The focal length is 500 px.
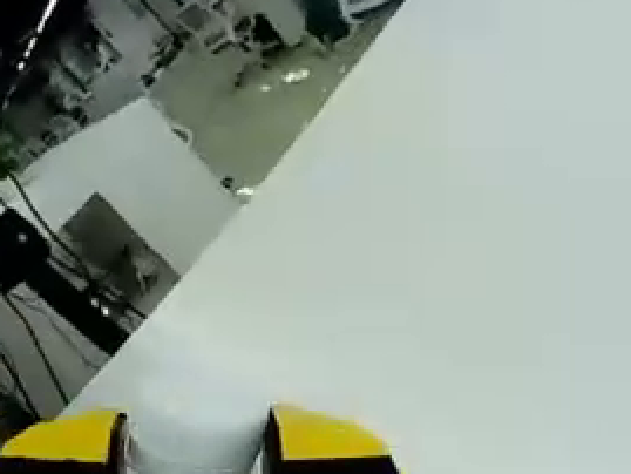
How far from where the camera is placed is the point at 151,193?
1.784 m

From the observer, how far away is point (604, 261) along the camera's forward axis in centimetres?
20.7

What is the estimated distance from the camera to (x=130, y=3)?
4.541m

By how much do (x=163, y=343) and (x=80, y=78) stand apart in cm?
519.3

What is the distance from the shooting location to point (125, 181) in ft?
5.679

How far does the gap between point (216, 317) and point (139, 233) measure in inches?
59.79

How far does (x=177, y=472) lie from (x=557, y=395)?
0.154 m

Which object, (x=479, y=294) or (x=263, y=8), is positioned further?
(x=263, y=8)

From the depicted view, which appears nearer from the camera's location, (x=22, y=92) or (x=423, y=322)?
(x=423, y=322)

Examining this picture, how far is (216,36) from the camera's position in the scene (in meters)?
4.258

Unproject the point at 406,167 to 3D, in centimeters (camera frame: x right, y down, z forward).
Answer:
(7.0, -5.0, 36.6)

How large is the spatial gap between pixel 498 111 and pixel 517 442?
241 millimetres

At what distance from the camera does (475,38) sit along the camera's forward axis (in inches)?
17.40

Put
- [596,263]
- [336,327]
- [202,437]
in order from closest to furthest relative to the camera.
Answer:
[202,437]
[596,263]
[336,327]

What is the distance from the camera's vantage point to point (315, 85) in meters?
3.098

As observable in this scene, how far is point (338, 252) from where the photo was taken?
343 mm

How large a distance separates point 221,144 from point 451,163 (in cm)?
318.9

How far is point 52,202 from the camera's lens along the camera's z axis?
162.1cm

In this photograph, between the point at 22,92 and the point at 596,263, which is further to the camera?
the point at 22,92

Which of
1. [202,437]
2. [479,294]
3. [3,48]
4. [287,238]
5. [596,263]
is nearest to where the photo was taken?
[202,437]

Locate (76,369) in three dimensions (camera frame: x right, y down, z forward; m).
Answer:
(-0.807, 0.485, 1.543)

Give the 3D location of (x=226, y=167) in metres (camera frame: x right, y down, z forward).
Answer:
(-0.539, -0.422, 2.960)

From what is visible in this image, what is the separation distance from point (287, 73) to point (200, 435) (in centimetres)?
383.7
